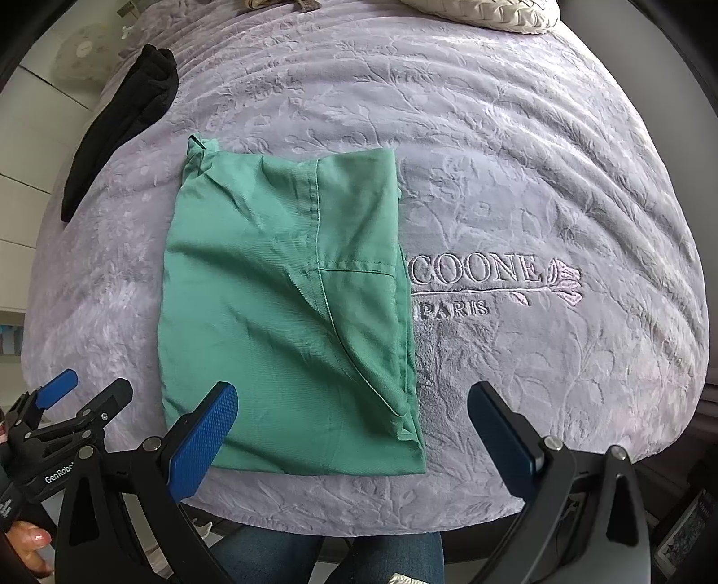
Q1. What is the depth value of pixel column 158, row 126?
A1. about 33.5 cm

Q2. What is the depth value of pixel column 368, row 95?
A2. about 26.0 cm

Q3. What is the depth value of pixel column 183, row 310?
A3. about 23.7 cm

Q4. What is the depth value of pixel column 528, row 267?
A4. about 21.5 cm

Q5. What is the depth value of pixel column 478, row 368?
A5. about 20.6 cm

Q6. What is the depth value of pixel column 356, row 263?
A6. about 21.7 cm

